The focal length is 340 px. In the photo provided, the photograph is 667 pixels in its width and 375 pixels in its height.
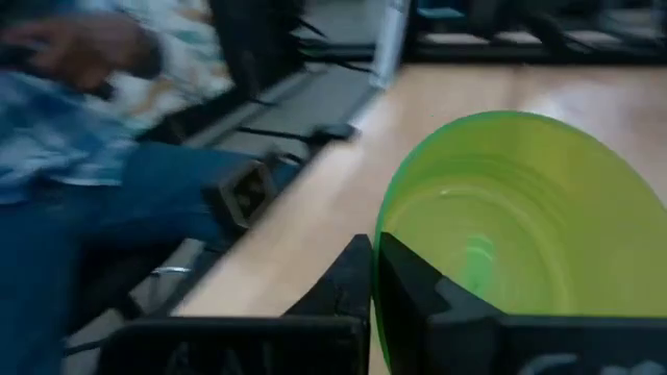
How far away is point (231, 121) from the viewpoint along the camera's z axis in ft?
8.29

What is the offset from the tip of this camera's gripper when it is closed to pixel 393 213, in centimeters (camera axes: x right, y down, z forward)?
(1.3, -0.9, 2.7)

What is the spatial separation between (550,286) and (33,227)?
2.488 ft

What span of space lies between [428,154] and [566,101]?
356mm

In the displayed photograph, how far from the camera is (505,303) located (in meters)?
0.14

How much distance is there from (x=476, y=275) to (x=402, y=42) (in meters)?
0.48

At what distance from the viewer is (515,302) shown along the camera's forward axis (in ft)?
0.47

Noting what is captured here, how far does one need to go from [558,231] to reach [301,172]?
23.9 cm

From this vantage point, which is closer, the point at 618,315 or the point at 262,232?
the point at 618,315

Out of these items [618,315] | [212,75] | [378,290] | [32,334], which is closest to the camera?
[378,290]

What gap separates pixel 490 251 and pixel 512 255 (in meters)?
0.01

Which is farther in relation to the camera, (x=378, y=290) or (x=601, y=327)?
(x=378, y=290)

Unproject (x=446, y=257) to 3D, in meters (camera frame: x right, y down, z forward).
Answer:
(0.048, 0.030, 0.144)

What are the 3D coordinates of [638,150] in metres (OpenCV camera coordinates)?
(0.268, -0.033, 0.295)

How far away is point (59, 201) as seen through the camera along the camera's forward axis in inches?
24.77

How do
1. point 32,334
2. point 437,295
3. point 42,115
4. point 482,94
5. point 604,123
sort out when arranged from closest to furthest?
point 437,295
point 604,123
point 482,94
point 32,334
point 42,115

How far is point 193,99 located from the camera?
89.24 inches

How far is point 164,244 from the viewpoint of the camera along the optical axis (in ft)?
2.13

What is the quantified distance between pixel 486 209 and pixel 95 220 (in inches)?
28.03

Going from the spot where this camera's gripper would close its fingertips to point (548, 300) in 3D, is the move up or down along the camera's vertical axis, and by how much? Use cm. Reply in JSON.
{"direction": "down", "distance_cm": 3.0}

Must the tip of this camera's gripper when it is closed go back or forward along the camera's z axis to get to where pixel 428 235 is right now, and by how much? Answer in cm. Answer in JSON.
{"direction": "forward", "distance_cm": 3.4}

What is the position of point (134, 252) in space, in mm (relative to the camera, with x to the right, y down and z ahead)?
(-417, 135, 702)

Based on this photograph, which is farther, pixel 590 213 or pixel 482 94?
pixel 482 94

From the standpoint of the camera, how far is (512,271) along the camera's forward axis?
5.81 inches

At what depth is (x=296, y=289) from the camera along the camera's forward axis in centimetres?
22.3

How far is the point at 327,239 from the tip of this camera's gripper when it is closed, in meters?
0.15

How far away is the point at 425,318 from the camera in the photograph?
58mm
